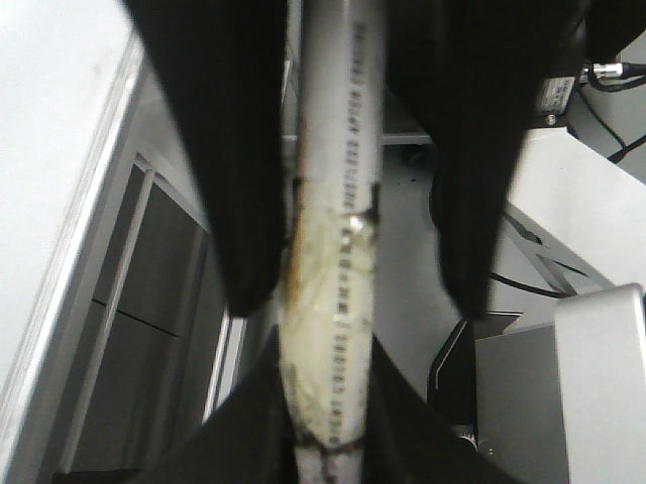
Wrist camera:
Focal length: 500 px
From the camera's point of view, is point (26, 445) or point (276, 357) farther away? That's point (26, 445).
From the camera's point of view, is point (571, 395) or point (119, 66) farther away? That's point (119, 66).
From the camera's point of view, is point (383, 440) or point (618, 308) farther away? That's point (618, 308).
